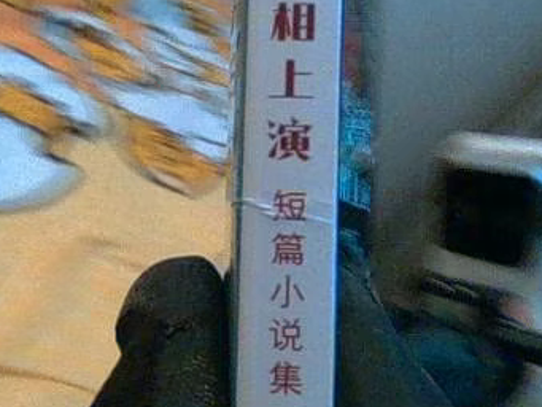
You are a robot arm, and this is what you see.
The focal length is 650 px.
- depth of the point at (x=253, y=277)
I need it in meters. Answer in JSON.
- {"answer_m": 0.064}
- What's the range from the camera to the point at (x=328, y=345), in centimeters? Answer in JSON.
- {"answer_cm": 6.4}
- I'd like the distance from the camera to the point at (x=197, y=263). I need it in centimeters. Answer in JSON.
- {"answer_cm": 8.6}
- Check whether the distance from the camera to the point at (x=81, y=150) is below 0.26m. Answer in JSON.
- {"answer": false}
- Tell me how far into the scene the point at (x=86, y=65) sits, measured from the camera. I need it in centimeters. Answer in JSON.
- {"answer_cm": 71.0}
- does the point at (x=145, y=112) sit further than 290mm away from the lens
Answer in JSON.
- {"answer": true}
